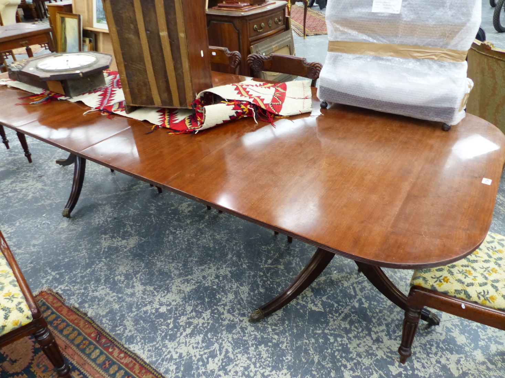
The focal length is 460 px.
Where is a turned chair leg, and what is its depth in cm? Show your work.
Location: (408, 332)
Edge pixels: (402, 363), (414, 308)
Size in pixels = sqrt((414 - 402)^2 + (363 - 308)^2) = 56 px
Actual size ≈ 24.0 cm
Distance = focal length * actual size / size in pixels = 460 * 24.0 / 56 = 197.1 cm
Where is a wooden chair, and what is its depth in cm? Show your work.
Location: (285, 66)
Edge pixels: (247, 60), (320, 70)
Size in pixels = sqrt((320 - 247)^2 + (70 - 60)^2) = 74 px
Actual size ≈ 42.7 cm
Distance = focal length * actual size / size in pixels = 460 * 42.7 / 74 = 265.4 cm
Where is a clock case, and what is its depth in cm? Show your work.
Location: (62, 77)
Edge pixels: (9, 74), (103, 74)
Size in pixels = 103 - 9 = 94 px
Actual size ≈ 52.0 cm
Distance = focal length * actual size / size in pixels = 460 * 52.0 / 94 = 254.5 cm
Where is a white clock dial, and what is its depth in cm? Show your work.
Location: (66, 62)
Edge pixels: (35, 66), (97, 58)
Size in pixels = sqrt((97 - 35)^2 + (66 - 58)^2) = 63 px
Actual size ≈ 34.5 cm
Distance = focal length * actual size / size in pixels = 460 * 34.5 / 63 = 251.9 cm
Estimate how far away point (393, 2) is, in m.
1.95
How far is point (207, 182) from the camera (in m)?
1.84
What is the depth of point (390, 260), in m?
1.51
